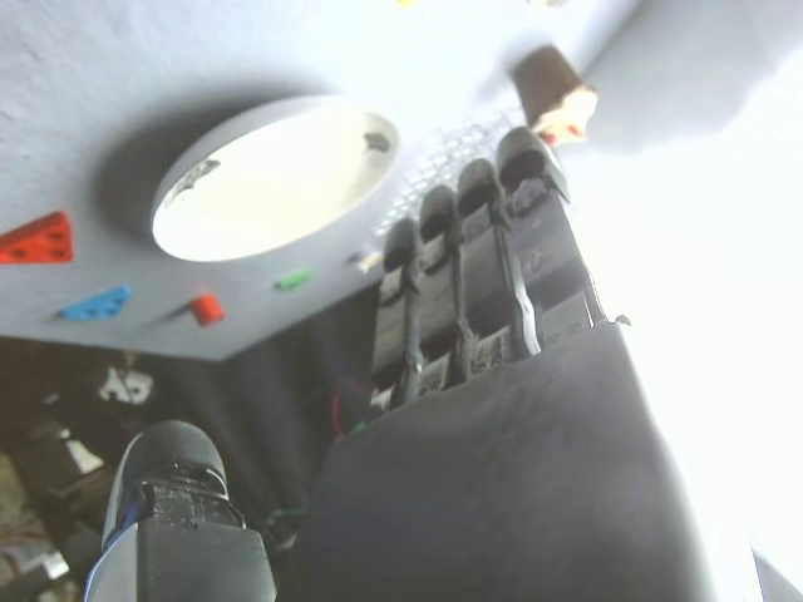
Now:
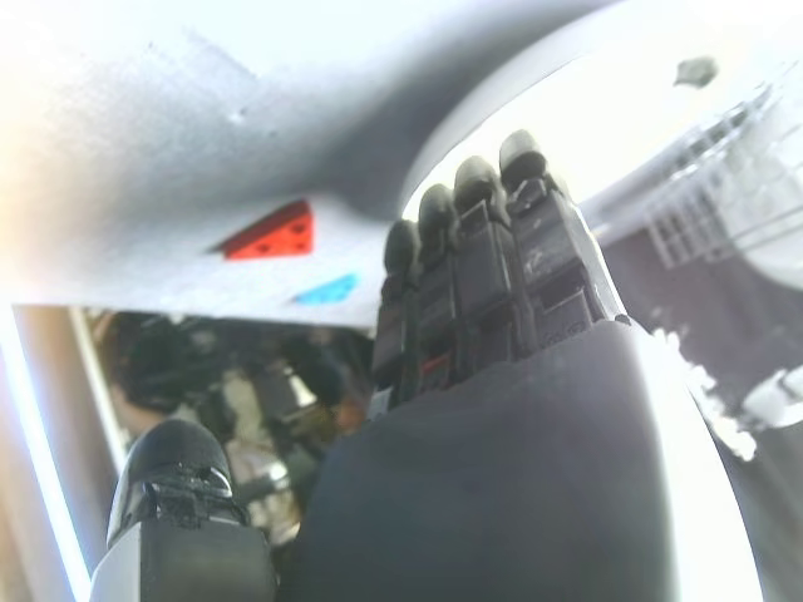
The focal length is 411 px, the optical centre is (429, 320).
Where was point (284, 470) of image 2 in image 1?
[61, 559]
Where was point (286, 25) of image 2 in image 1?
[37, 88]
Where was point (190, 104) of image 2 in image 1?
out of view
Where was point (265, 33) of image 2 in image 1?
[20, 91]
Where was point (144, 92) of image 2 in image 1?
out of view
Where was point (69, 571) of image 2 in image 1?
out of view
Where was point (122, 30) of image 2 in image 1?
out of view
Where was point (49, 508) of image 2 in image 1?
out of view
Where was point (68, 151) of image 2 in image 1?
out of view
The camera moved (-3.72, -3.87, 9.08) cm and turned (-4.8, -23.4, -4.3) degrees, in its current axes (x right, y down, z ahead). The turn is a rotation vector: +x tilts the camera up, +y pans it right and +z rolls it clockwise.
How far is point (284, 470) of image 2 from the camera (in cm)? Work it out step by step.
Same point in image 1: (61, 559)
Lens distortion: too large to triangulate
Estimated depth ~ 223.3 cm
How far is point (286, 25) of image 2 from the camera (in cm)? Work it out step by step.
Same point in image 1: (37, 88)
Lens distortion: too large to triangulate
Estimated depth ~ 11.4 cm
